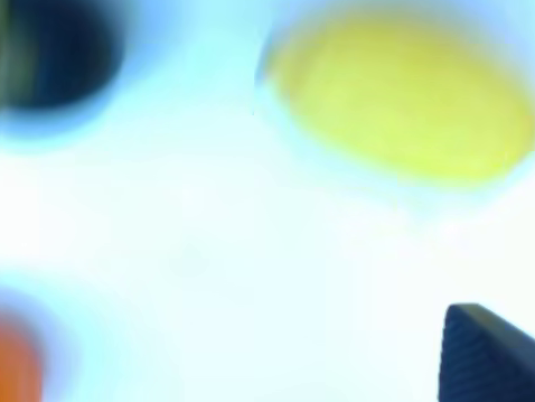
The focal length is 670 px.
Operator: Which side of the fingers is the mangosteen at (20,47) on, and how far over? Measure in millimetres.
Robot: Roughly 52 millimetres left.
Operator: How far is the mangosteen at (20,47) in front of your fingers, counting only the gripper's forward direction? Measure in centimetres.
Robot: Around 10.2 centimetres to go.
